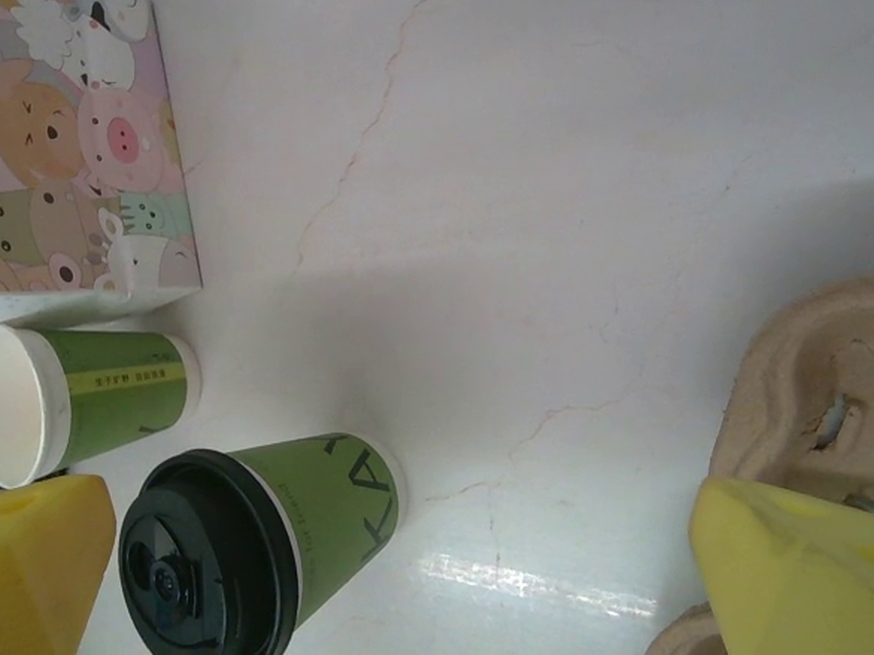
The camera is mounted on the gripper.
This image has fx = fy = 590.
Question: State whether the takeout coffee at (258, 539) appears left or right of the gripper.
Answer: left

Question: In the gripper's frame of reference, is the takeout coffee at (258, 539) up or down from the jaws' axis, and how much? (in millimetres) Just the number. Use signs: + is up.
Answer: -100

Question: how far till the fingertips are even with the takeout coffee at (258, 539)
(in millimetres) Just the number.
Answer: 79

